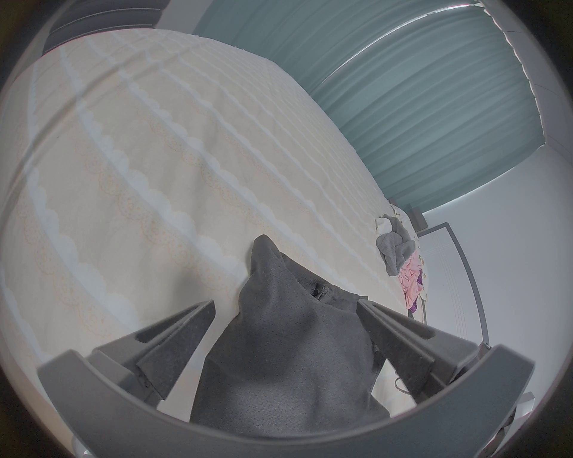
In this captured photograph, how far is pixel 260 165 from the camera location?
205 millimetres

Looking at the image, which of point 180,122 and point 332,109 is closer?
point 180,122

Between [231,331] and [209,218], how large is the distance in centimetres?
9.7

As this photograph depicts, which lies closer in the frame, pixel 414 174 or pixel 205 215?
pixel 205 215

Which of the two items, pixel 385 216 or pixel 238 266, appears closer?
pixel 238 266

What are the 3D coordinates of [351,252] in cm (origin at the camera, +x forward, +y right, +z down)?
(29.7, 13.2, 4.5)

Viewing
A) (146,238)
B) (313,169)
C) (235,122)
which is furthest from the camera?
(313,169)

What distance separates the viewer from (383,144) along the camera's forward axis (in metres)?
1.185

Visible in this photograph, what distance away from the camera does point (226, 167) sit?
165 millimetres

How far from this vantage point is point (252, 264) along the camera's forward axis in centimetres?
14.1

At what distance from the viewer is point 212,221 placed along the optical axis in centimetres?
13.2

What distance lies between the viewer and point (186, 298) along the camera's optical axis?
0.312 ft

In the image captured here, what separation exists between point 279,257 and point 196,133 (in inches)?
6.87

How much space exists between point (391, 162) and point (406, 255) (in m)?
1.283

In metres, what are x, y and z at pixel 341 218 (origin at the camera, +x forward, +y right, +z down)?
(0.322, 0.120, -0.024)

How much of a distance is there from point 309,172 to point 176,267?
27.8cm

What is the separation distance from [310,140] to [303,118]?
0.141 meters

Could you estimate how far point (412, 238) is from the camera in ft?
3.000

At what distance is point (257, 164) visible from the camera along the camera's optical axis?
20.2 centimetres

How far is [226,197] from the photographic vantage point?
0.498 ft

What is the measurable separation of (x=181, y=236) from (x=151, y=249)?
0.084 feet

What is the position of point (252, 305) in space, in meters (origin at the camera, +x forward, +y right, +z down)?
(0.118, -0.028, 0.062)

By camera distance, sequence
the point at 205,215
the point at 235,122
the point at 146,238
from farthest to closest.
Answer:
the point at 235,122
the point at 205,215
the point at 146,238
